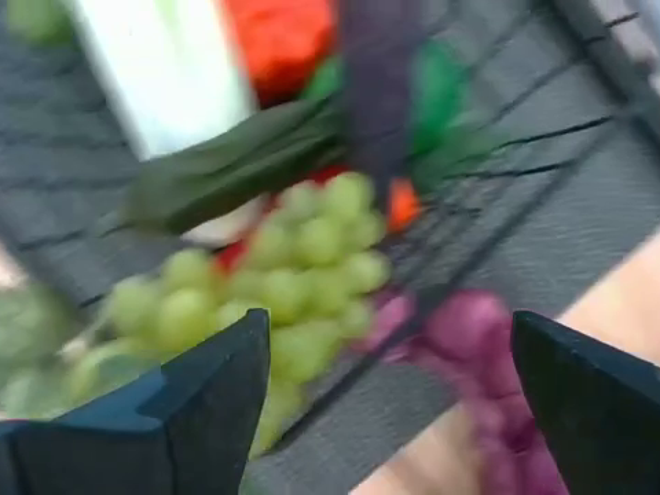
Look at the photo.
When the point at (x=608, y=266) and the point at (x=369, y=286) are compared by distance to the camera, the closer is the point at (x=369, y=286).
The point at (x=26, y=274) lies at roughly 11 inches from the camera.
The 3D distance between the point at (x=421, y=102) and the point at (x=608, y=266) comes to 7 inches.
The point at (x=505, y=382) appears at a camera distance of 9 inches.
